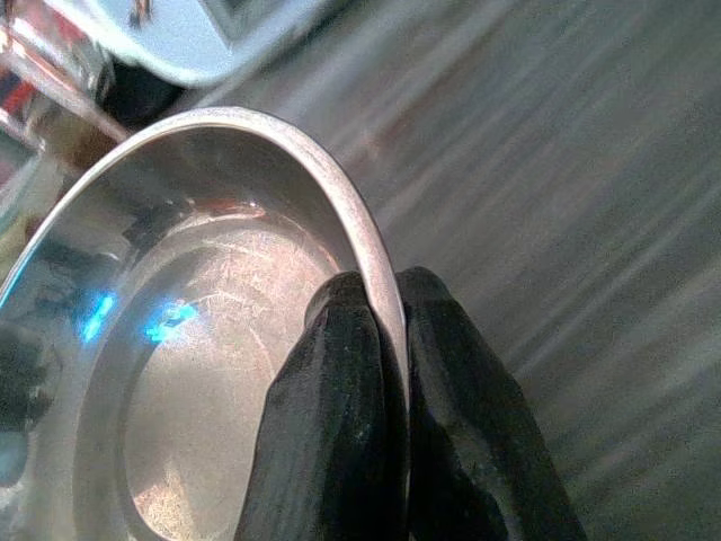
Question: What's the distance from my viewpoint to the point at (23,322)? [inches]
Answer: around 6.4 inches

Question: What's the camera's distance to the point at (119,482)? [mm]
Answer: around 150 millimetres

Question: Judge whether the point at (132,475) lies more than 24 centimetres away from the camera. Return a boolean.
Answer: false

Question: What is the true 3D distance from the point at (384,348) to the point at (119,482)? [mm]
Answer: around 129 millimetres

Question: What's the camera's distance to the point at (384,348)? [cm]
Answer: around 7.2 centimetres

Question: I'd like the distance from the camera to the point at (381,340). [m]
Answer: around 0.072 metres

